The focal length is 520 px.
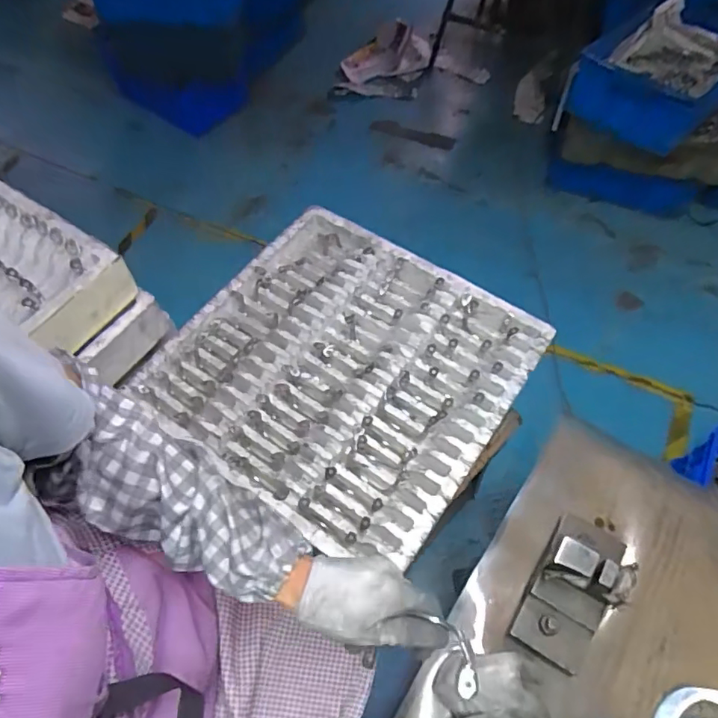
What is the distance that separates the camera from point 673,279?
1916 mm

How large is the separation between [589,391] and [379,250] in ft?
2.78

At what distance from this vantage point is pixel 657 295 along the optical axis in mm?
1941

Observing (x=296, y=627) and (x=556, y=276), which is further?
(x=556, y=276)

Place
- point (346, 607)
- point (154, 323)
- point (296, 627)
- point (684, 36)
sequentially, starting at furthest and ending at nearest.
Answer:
point (684, 36) → point (154, 323) → point (296, 627) → point (346, 607)

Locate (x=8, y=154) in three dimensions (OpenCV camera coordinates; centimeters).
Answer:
(-142.4, -82.5, 210.3)

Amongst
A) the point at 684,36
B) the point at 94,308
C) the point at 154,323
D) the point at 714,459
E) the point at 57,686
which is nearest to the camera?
the point at 57,686

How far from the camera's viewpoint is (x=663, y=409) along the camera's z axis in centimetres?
149.6

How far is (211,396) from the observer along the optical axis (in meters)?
0.88

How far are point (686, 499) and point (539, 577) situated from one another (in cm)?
18.9

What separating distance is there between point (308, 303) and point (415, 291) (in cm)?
21.3

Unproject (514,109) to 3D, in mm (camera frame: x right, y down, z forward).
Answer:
(663, -1063, 2319)

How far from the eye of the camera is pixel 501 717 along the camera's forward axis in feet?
1.28

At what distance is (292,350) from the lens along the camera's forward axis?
90.2cm

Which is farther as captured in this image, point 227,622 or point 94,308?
point 94,308

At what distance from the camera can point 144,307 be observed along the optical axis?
811 mm

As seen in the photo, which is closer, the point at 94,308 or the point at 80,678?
the point at 80,678

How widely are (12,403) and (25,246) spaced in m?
0.64

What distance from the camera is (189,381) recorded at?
2.953 ft

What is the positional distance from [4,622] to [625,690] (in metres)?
0.48

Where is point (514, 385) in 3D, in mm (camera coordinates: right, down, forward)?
(259, 46, 879)

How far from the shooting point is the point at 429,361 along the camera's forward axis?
93.1 cm

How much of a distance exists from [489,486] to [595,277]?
1.08 m
